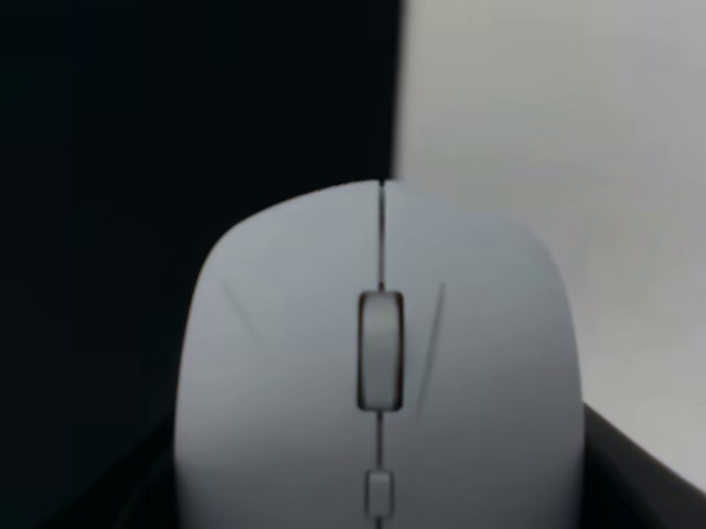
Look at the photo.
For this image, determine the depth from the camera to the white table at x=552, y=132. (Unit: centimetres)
19.2

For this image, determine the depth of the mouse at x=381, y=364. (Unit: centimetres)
10.0

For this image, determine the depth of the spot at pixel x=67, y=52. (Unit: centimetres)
19.3

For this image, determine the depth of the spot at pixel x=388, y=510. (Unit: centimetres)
9.9

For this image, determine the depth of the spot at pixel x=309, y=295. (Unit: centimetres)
10.3

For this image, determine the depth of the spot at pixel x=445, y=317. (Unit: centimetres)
10.2

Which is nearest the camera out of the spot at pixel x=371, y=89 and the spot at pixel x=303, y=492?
spot at pixel x=303, y=492

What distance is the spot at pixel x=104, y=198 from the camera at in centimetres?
19.9

